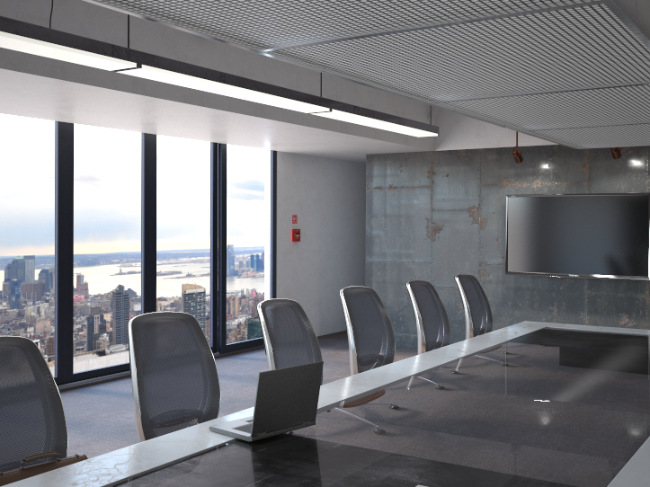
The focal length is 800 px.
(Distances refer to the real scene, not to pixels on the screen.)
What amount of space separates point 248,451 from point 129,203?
5742mm

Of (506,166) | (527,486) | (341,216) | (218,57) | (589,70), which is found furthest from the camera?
(341,216)

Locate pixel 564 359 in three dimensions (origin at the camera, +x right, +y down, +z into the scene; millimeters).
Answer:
(1512, 736, 5114)

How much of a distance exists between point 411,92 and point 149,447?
7.69 feet

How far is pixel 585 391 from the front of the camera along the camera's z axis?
164 inches

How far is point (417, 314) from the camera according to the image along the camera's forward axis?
596 cm

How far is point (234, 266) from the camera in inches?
385

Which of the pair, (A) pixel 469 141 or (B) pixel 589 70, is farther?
(A) pixel 469 141

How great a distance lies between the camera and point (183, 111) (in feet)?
21.8

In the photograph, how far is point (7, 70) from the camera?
190 inches

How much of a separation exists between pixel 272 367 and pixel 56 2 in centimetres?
278

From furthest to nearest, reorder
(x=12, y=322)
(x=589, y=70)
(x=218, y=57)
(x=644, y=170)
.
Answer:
(x=644, y=170)
(x=12, y=322)
(x=218, y=57)
(x=589, y=70)

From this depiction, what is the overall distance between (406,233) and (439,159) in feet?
3.42

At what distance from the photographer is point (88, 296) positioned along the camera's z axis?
7.89 m

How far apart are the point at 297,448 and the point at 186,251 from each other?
628 cm

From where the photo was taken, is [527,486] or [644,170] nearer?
[527,486]

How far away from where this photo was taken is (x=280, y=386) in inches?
125

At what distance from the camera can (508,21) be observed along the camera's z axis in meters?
2.79

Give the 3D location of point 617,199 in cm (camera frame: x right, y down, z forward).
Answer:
(324, -50, 894)

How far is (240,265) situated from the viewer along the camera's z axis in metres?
9.88

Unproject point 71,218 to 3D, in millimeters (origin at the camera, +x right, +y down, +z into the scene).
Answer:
(-2462, -240, 7666)

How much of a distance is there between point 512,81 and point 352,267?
328 inches

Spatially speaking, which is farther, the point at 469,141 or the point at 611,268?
the point at 469,141
